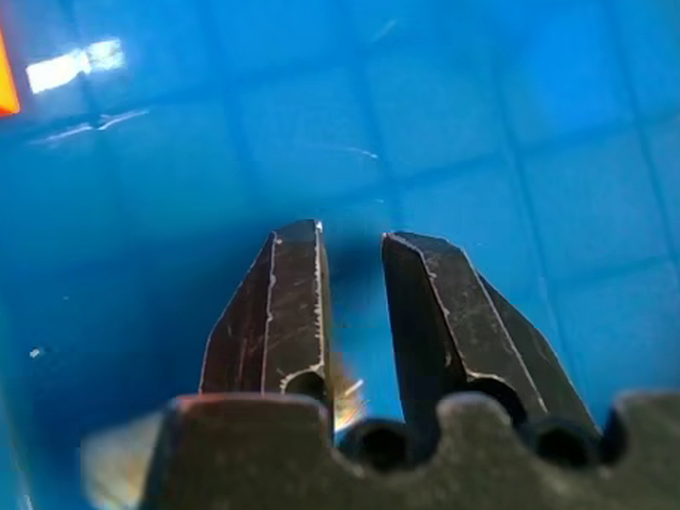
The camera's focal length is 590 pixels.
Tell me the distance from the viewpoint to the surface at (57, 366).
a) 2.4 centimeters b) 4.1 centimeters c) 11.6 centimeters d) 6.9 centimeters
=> c) 11.6 centimeters
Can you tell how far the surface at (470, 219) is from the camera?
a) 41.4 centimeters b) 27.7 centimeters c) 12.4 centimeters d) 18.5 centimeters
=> c) 12.4 centimeters
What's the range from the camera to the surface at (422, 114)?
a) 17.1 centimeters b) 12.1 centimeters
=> b) 12.1 centimeters
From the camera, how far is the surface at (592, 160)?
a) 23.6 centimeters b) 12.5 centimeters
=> b) 12.5 centimeters
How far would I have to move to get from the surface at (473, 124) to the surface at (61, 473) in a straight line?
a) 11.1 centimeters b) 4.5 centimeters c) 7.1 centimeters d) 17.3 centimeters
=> a) 11.1 centimeters
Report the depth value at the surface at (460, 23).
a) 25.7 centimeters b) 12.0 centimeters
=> b) 12.0 centimeters
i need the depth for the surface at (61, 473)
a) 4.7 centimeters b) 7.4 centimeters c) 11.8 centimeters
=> c) 11.8 centimeters
